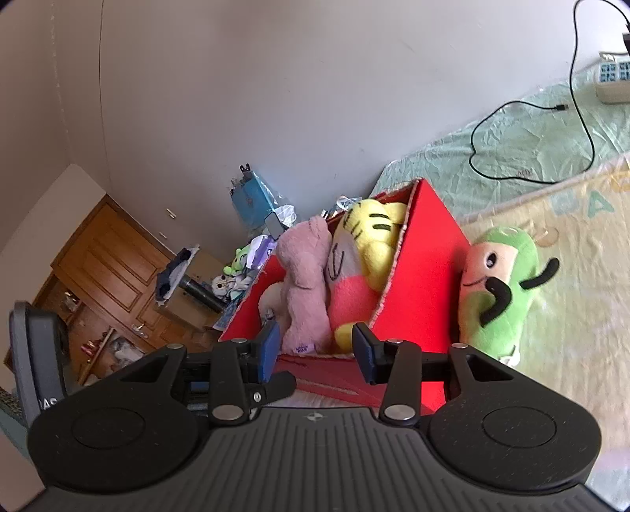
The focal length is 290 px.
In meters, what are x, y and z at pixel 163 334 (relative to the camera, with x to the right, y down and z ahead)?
(-1.396, 0.734, 2.351)

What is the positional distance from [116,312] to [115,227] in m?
0.784

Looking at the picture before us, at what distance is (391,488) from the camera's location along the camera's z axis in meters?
0.036

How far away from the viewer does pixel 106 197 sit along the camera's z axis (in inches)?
87.31

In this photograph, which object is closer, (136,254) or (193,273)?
(193,273)

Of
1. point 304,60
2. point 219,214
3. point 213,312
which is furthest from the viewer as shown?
point 219,214

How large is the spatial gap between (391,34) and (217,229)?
133.6 cm

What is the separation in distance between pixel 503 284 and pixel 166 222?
2.150 metres

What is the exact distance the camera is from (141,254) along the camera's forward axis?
2393 mm

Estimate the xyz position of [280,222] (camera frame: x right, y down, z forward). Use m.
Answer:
(-0.116, -0.104, 0.942)

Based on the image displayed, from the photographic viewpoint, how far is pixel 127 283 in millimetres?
2260

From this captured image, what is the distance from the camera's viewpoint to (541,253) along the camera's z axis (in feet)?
0.779

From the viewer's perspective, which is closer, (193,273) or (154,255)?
(193,273)

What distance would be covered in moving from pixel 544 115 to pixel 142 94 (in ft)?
4.308

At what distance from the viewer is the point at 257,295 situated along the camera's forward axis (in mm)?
446

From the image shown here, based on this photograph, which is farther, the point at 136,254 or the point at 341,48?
the point at 136,254

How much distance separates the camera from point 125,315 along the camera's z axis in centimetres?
219.1

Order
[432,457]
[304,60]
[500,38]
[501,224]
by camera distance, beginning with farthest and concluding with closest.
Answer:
[304,60]
[500,38]
[501,224]
[432,457]

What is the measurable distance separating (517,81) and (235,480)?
67.4cm

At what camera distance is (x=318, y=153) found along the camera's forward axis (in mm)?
837

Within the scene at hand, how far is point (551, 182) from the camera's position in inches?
10.58

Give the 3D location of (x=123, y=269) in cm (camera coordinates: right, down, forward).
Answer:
(-175.9, 13.4, 226.3)

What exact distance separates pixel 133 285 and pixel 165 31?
7.455 feet
